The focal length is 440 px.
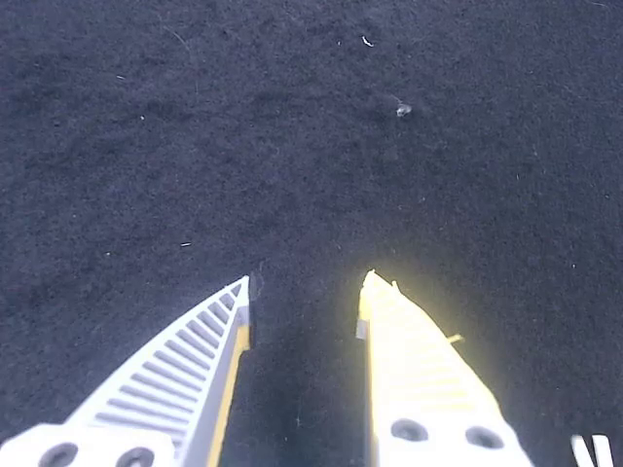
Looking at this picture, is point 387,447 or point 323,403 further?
point 323,403

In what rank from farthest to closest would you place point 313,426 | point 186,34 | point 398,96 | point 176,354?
point 398,96 → point 186,34 → point 313,426 → point 176,354

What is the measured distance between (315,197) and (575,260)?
138 millimetres

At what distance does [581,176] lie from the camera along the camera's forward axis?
0.241 m

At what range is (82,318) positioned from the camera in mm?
149

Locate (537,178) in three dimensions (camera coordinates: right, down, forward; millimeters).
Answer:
(123, -26, 230)

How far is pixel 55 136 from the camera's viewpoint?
16.4 cm

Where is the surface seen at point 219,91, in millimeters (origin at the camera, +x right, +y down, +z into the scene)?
(-34, -58, 190)

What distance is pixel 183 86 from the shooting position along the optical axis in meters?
0.185

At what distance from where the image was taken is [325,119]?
7.90 inches

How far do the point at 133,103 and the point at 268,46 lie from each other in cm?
6.7

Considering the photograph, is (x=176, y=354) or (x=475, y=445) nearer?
(x=475, y=445)

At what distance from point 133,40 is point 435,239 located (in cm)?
15.5

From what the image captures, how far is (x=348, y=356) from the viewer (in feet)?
0.562

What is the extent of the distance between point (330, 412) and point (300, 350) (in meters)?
0.024

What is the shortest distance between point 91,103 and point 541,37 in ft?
0.835

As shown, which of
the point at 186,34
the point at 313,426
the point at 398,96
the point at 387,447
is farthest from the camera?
the point at 398,96

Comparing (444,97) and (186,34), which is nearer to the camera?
(186,34)

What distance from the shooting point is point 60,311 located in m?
0.147

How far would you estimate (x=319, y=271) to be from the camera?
0.178 metres

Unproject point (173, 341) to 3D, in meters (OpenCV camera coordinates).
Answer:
(-0.029, 0.026, 0.102)

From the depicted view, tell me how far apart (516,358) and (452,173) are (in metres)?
0.088

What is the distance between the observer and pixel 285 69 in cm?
20.2
